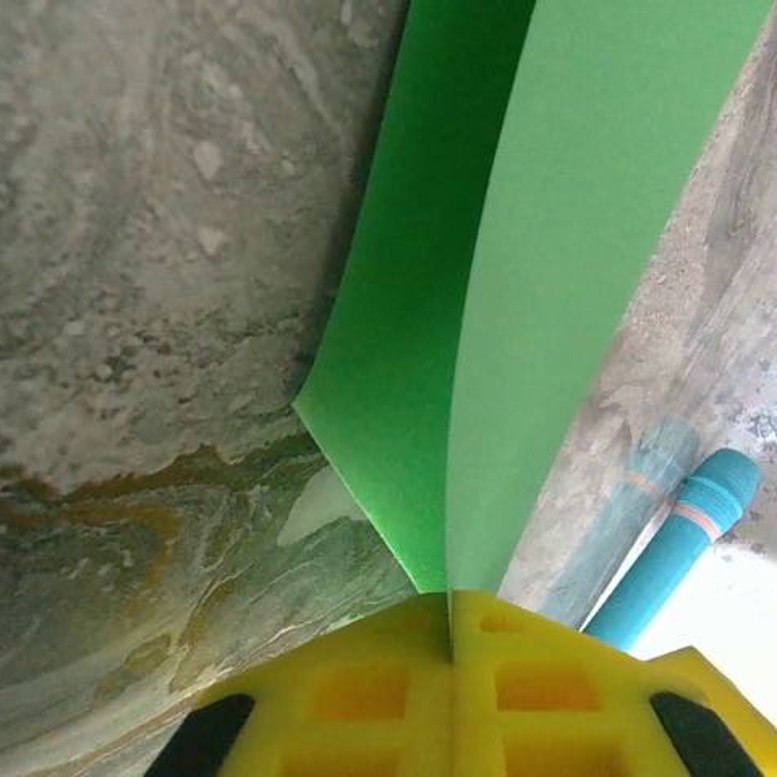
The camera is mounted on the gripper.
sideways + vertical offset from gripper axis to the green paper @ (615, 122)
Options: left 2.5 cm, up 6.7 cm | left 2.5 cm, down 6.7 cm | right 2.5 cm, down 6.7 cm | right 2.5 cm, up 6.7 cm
right 2.5 cm, up 6.7 cm
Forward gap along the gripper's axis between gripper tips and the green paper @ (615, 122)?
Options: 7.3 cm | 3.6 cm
3.6 cm
